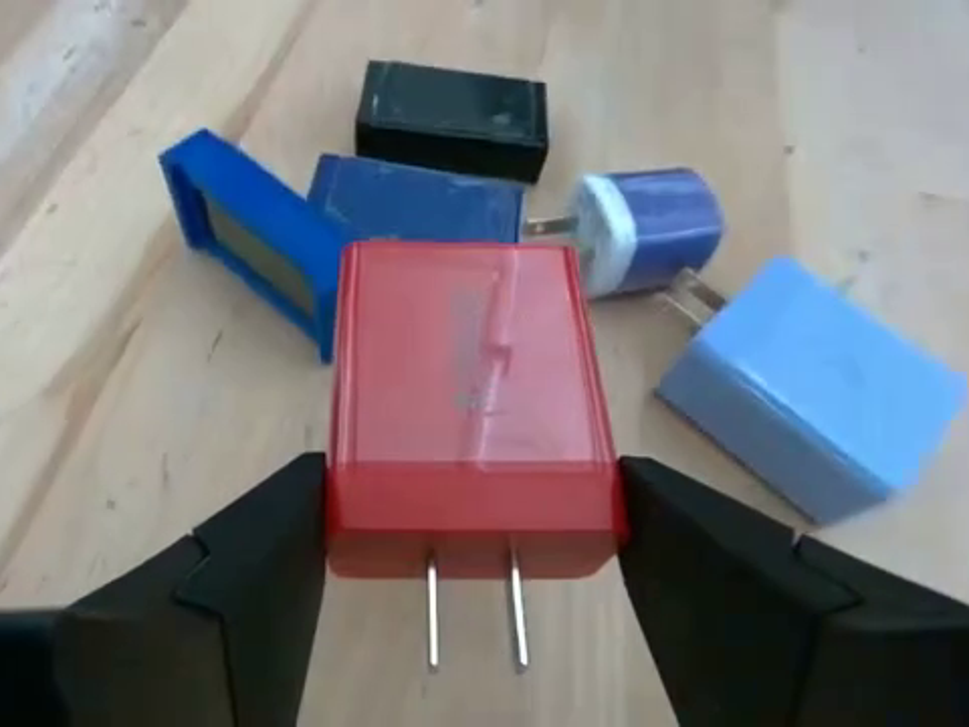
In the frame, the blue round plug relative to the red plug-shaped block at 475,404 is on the right.
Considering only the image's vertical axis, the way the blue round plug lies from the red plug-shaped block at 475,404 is up.
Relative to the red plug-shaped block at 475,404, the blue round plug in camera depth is farther.
